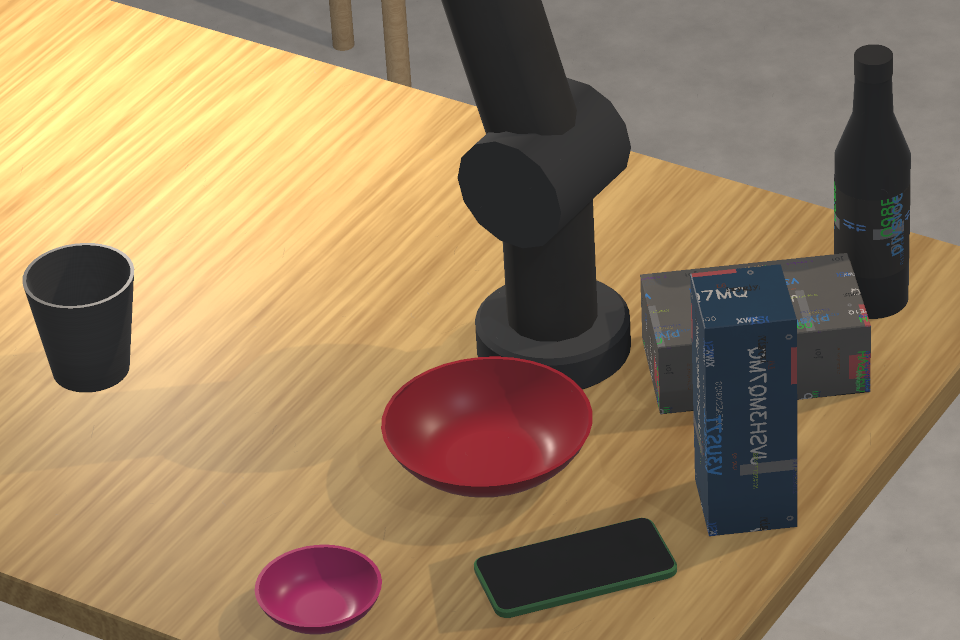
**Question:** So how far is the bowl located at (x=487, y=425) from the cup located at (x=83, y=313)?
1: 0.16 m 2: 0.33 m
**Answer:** 2

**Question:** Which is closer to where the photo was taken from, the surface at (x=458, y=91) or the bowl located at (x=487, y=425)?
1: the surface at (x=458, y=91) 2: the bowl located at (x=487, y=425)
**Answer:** 2

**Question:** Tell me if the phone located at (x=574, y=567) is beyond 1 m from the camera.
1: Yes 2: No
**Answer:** 1

